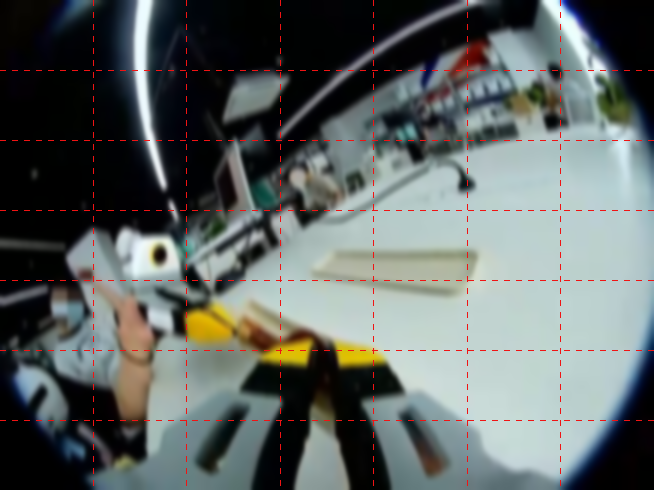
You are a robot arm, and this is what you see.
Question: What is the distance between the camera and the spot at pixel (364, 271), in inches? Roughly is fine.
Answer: 10 inches.

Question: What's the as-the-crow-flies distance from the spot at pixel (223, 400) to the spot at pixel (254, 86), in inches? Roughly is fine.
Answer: 131 inches.

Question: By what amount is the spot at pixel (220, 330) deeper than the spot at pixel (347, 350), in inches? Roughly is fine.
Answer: 3 inches.

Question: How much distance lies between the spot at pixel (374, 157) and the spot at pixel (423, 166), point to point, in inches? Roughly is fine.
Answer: 134 inches.

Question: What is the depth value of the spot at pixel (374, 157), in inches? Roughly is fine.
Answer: 151 inches.

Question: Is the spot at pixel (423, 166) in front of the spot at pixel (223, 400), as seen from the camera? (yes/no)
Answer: No.

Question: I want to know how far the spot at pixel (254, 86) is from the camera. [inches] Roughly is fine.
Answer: 91 inches.

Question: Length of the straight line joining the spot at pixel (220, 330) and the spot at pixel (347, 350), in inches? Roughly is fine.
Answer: 5 inches.

